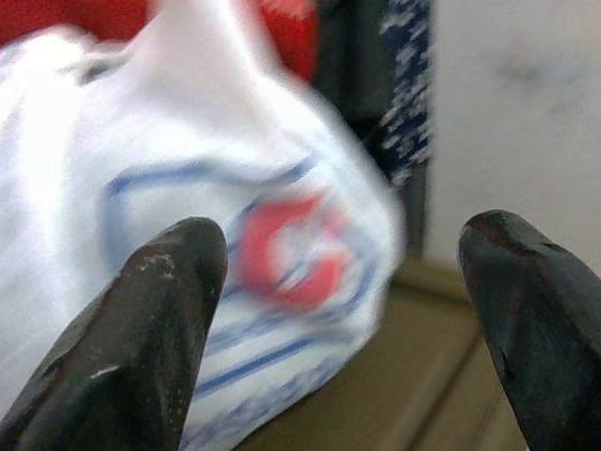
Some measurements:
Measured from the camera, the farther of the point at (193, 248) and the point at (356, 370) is the point at (356, 370).
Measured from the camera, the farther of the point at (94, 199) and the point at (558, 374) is the point at (94, 199).
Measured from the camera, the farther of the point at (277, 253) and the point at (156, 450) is the point at (277, 253).
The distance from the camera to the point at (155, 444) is seven centimetres.
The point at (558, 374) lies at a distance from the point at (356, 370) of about twenty-four centimetres.
